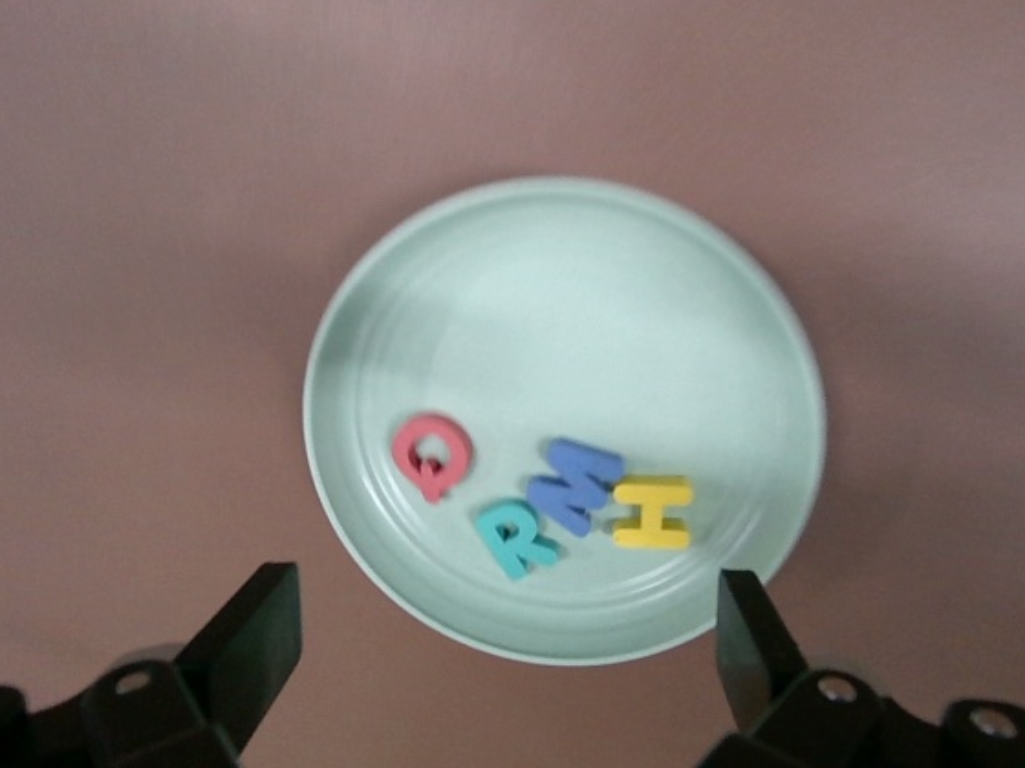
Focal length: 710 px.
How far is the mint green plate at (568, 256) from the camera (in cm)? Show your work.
Physical span ≈ 19.9 cm
Edge pixels: (371, 580), (753, 260)
Span in pixels = √((753 − 371)² + (580 − 260)²) = 498 px
Depth = focal length × physical span / span in pixels = 710 × 19.9 / 498 = 28.4 cm
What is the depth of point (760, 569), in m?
0.276
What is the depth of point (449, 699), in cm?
34.1
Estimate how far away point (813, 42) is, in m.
0.250
